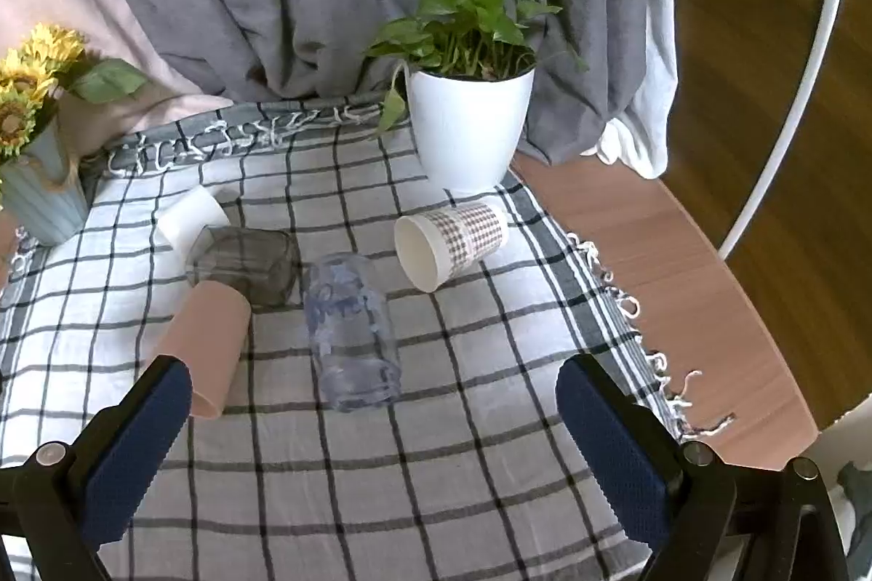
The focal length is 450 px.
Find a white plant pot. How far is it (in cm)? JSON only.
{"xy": [468, 131], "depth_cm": 44.4}
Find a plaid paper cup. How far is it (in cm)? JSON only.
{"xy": [451, 239], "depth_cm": 38.9}
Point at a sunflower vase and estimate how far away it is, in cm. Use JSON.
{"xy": [44, 195], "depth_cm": 45.2}
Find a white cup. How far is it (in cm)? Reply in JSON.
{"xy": [193, 217], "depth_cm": 44.0}
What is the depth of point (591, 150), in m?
0.55
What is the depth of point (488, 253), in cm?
42.4
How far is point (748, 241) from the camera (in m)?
0.37
